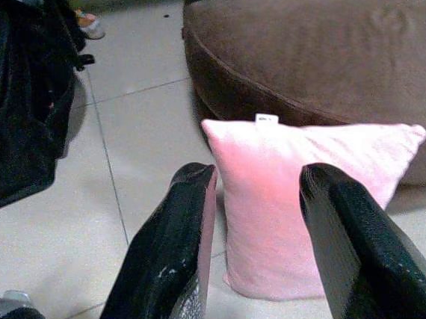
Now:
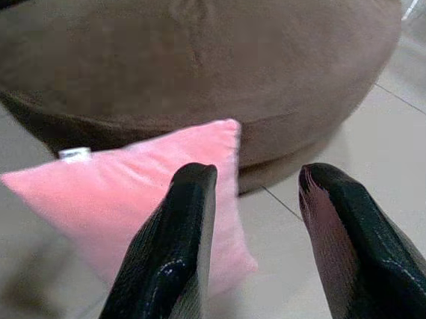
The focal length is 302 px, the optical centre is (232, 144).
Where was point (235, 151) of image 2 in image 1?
[412, 158]
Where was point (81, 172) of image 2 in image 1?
[268, 135]
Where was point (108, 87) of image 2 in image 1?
[305, 72]
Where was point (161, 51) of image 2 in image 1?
[358, 51]
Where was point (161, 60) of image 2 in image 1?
[357, 59]
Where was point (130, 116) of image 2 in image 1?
[317, 100]
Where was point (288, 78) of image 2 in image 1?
out of view
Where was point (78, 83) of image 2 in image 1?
[279, 63]
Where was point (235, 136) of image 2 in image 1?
[419, 143]
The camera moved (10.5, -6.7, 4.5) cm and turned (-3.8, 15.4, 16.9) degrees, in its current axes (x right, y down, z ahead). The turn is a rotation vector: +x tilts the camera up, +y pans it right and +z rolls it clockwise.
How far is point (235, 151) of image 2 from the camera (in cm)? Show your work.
Same point in image 1: (412, 158)
Lens distortion: small
Without the rotation = (412, 158) rotated by (3.8, -15.4, -16.9) degrees = (311, 101)
Disparity in x = 311 - 235 = 76 px
Pixels from centre = 311 - 232 = 79 px
Depth = (focal length * move right - pixels from centre * move ahead) / disparity = (302 * 10.5 - 79 * 4.5) / 76 = (3171 - 355.5) / 76 = 2815.5 / 76 = 37.0 cm
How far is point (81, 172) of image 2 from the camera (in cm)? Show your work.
Same point in image 1: (268, 135)
Lens distortion: small
Without the rotation = (268, 135) rotated by (3.8, -15.4, -16.9) degrees = (180, 117)
Disparity in x = 180 - 81 = 99 px
Pixels from centre = 180 - 232 = -52 px
Depth = (focal length * move right - pixels from centre * move ahead) / disparity = (302 * 10.5 - (-52) * 4.5) / 99 = (3171 - (-234)) / 99 = 3405 / 99 = 34.4 cm
